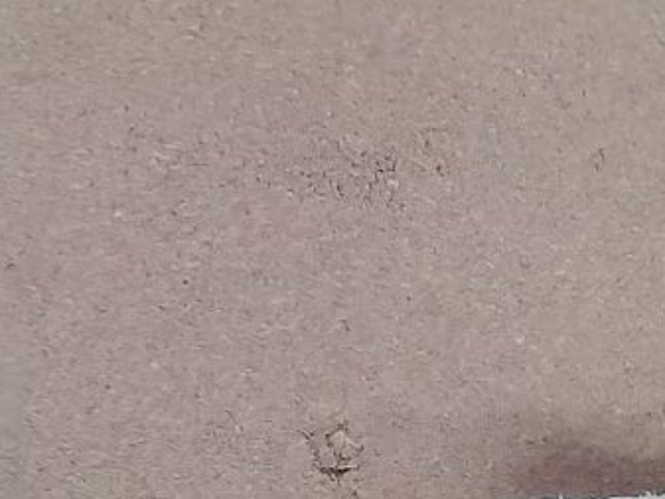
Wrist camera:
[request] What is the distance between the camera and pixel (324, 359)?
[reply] Approx. 27.4 centimeters
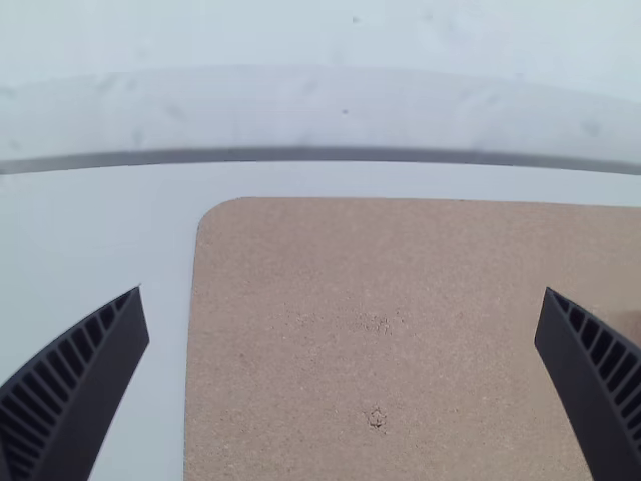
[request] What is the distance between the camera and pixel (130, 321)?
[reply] Approx. 12.2 centimeters
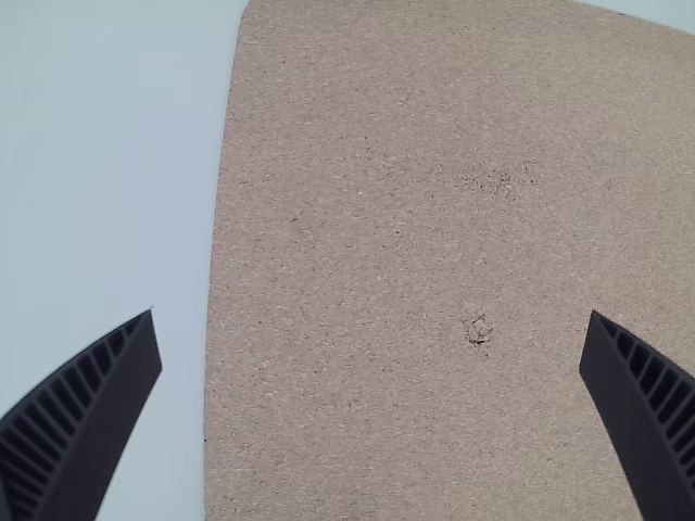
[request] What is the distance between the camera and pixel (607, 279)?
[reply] Approx. 27.5 centimeters
